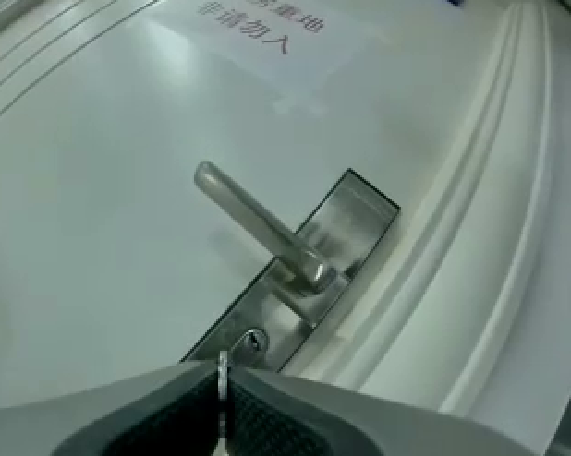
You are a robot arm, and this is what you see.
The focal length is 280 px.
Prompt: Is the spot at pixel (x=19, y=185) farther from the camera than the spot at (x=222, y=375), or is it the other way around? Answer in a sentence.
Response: The spot at pixel (x=19, y=185) is more distant.

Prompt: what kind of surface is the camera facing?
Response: a white door

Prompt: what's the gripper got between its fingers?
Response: a thin silvery metal piece

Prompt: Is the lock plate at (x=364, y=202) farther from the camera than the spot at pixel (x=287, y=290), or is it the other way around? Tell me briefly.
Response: Probably the lock plate at (x=364, y=202).

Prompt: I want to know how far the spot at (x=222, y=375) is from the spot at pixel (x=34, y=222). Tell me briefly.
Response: ~28.7 cm

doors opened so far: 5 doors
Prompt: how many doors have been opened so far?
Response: 5 doors have been opened so far.

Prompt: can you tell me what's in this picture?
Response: a gripper with dark fingertips is in front of a white door that has a metal lever handle, a keyhole and a paper sign with red chinese writing.

